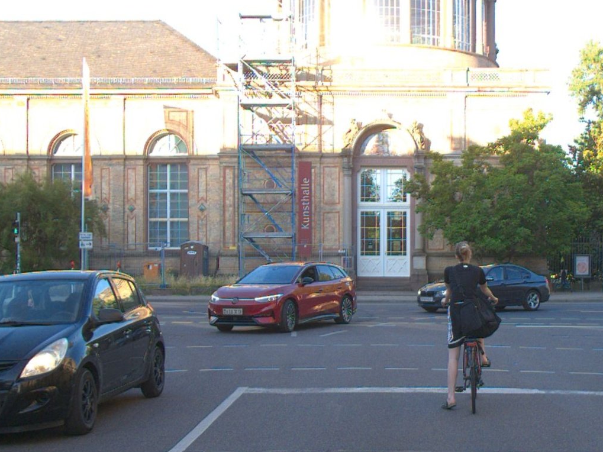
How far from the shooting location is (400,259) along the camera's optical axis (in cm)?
4778

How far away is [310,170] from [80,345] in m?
35.6

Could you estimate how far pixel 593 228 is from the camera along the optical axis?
4985cm

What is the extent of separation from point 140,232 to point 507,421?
137 ft

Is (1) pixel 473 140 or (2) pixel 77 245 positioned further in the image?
(1) pixel 473 140

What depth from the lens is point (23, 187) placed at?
45.0 meters

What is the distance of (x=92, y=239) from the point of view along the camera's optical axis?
43.8 m

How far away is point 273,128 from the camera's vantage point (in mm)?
48205

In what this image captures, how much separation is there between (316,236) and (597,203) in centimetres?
1526

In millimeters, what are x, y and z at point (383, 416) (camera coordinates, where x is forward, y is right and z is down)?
(9662, 826, 1849)

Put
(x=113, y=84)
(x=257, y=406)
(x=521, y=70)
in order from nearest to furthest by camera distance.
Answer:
(x=257, y=406) < (x=521, y=70) < (x=113, y=84)

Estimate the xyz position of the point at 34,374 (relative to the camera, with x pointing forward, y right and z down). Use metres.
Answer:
(8.94, -2.41, 1.29)

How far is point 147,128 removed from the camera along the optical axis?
164ft

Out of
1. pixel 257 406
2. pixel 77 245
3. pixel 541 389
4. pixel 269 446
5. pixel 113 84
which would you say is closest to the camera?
pixel 269 446

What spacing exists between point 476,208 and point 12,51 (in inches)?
1108

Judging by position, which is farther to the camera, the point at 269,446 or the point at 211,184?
the point at 211,184

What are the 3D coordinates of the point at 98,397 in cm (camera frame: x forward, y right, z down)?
(937, -193, 157)

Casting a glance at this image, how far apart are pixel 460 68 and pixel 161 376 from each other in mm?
41276

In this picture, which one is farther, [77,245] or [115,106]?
[115,106]

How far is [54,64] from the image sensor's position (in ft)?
175

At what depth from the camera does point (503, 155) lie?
149ft

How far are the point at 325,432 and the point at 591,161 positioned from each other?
44513mm

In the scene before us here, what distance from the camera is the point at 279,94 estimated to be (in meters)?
48.1
